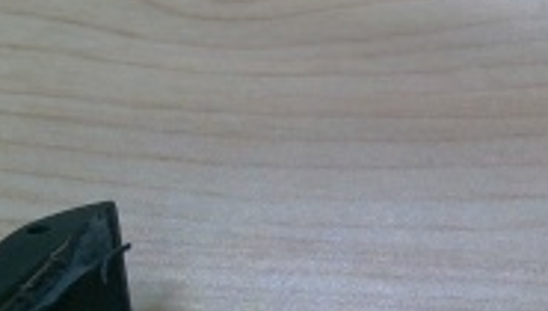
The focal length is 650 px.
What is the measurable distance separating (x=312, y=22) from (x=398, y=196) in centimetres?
4.5

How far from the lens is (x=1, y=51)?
0.476ft

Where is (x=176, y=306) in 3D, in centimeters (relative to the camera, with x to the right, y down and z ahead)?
(-1.6, 2.5, 10.9)

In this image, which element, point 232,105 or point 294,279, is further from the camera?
point 232,105

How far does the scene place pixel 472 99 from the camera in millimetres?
122

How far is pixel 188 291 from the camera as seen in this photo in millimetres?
110

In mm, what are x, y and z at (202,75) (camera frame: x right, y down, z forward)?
(-13, -16, 134)

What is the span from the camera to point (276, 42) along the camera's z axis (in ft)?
0.446

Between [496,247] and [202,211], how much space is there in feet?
0.171

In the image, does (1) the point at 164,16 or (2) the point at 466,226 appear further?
(1) the point at 164,16

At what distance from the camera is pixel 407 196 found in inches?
4.44

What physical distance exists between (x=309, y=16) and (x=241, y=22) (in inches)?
0.56

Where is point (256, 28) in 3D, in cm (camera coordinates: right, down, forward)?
(-0.3, -2.6, 13.9)

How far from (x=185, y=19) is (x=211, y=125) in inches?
1.11

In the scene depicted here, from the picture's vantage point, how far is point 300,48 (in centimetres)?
13.4

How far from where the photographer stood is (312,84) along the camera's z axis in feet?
0.423

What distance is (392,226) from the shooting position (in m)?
0.110

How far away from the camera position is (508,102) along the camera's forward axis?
120 mm
